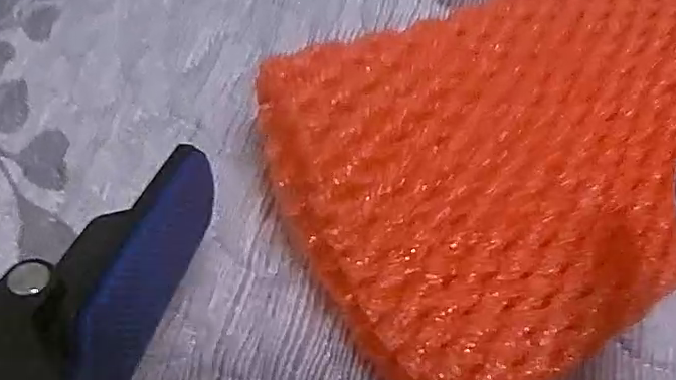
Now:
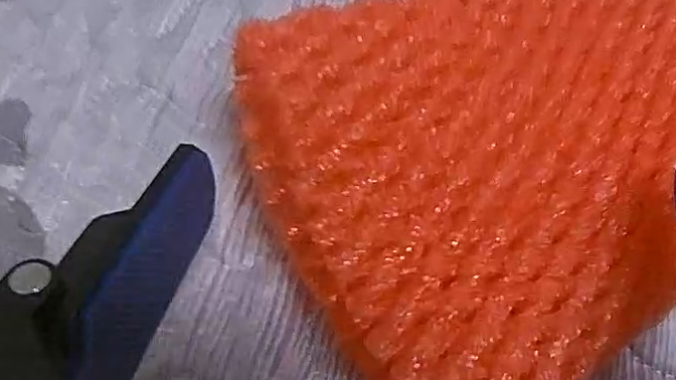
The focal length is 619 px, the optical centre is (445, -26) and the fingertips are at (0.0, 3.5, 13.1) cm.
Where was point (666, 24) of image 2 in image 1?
[649, 48]
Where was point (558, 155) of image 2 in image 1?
[548, 168]
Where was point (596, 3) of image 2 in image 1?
[583, 31]
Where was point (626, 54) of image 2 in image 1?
[611, 76]
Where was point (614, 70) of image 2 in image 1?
[599, 91]
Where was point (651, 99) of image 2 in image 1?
[634, 116]
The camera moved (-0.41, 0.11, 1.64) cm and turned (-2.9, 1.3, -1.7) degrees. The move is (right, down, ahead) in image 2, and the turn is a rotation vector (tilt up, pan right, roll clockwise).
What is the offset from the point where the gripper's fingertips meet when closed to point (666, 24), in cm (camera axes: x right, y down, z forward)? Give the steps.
Match in image 1: (649, 48)
Lens distortion: small
Corrected for the turn = (649, 48) rotated by (2.9, -1.3, 1.7) degrees = (631, 22)
Shift in x = 631 - 666 = -35 px
Pixels from centre = 631 - 445 = 186 px
Depth = (focal length * move right - pixels from centre * move ahead) / shift = (619 * (-0.41) - 186 * 1.64) / (-35) = (-253.79 - 305.04) / (-35) = -558.83 / (-35) = 16.0 cm
Right of the camera: about 6.0 cm
Down from the camera: about 1.4 cm
From the fingertips = (right, down, depth) - fingertips = (6.0, 1.4, 16.0) - (0.0, 3.5, 13.1) = (6.0, -2.1, 2.9) cm
Between the fingers? no
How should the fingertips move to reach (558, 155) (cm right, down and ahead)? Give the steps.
Match in image 1: (548, 168)
Lens distortion: small
Corrected for the turn = (548, 168) rotated by (2.9, -1.3, 1.7) degrees = (527, 136)
Shift in x = 527 - 558 = -31 px
Pixels from centre = 527 - 445 = 82 px
Depth = (focal length * move right - pixels from centre * move ahead) / shift = (619 * (-0.41) - 82 * 1.64) / (-31) = (-253.79 - 134.48) / (-31) = -388.27 / (-31) = 12.5 cm
Right of the camera: about 2.4 cm
Down from the camera: about 3.8 cm
From the fingertips = (right, down, depth) - fingertips = (2.4, 3.8, 12.5) - (0.0, 3.5, 13.1) = (2.4, 0.3, -0.6) cm
Between the fingers? maybe
